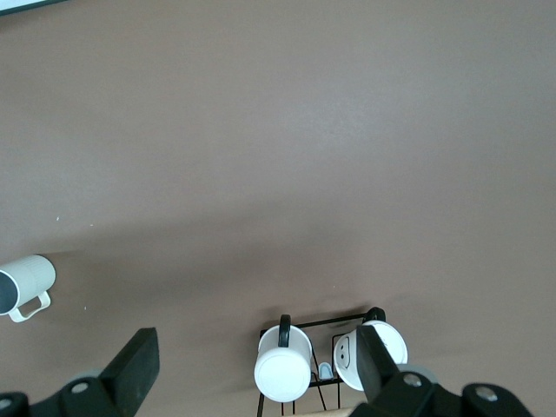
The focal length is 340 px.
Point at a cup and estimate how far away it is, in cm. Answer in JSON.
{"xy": [26, 278], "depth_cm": 58.0}
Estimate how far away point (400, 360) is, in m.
0.50
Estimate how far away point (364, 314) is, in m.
0.64
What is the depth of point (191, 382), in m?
0.68
